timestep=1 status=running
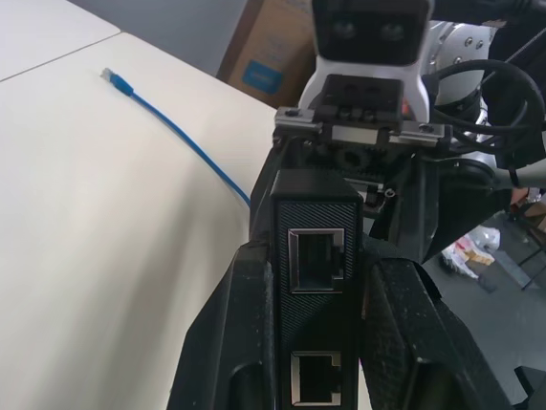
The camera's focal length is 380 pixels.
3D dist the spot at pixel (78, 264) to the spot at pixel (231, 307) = 20cm.
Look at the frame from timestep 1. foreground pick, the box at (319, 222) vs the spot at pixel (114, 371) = The box at (319, 222).
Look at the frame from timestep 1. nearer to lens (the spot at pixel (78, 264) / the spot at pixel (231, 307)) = The spot at pixel (231, 307).
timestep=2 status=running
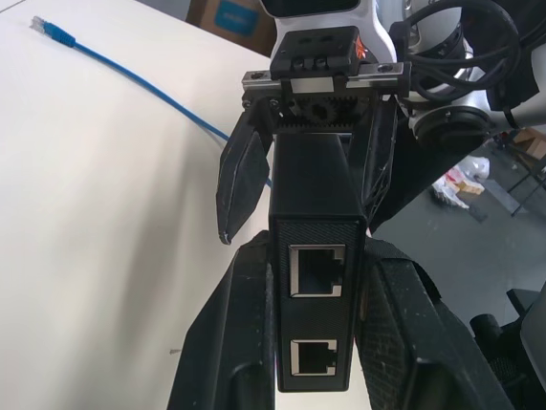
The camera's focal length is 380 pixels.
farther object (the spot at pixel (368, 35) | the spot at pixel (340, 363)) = The spot at pixel (368, 35).
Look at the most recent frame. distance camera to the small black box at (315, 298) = 8cm.
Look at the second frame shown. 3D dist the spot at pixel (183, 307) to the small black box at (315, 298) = 16cm.
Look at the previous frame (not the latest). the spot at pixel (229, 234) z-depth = 32cm.
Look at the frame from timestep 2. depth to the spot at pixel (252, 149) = 16cm.
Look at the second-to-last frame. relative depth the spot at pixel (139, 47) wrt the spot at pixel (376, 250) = 46cm.
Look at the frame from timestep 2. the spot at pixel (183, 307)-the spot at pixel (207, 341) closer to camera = The spot at pixel (207, 341).
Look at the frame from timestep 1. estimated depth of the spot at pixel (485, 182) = 31cm.
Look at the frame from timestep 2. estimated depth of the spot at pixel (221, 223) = 14cm.
